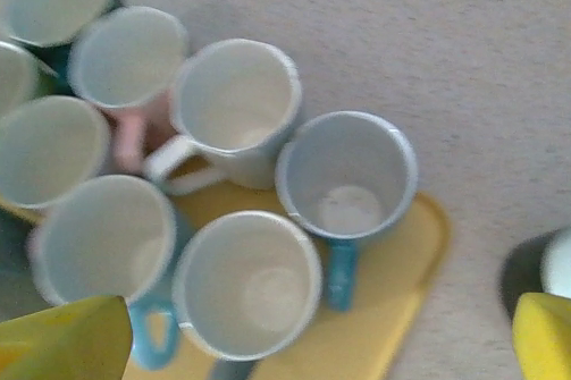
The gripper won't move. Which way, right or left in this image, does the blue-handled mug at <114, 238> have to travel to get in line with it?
right
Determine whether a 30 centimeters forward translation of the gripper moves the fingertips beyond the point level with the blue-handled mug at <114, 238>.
Yes.
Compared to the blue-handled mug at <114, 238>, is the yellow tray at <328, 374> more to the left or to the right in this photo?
right
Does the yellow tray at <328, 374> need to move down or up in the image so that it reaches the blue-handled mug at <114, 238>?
up
